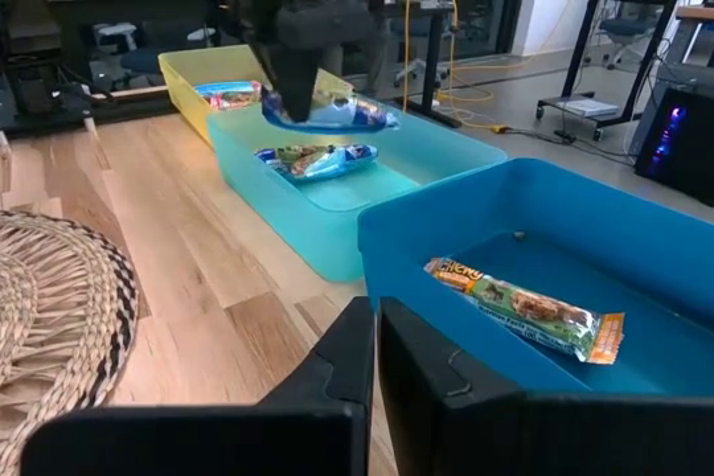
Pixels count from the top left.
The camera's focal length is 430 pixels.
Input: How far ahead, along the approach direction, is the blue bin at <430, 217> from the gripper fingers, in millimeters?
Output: Projected onto the approach axis, the distance from the fingertips to the blue bin at <430, 217> comes to 208 mm.
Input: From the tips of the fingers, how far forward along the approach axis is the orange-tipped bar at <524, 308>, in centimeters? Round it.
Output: The along-axis distance from the fingertips to the orange-tipped bar at <524, 308> works out to 14 cm.
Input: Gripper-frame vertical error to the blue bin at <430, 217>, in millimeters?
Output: For the arm to point straight at the blue bin at <430, 217>, its up/down shift in gripper coordinates is 44 mm down.
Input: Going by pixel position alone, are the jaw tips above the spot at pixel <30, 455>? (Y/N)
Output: Y.
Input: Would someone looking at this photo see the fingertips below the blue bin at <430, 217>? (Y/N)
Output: Y.
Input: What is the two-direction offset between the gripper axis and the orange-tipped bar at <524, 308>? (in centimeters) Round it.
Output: To line the gripper up with the orange-tipped bar at <524, 308> in its own frame, it should move 11 cm to the right and 8 cm down.
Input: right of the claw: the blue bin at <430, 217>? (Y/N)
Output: Y
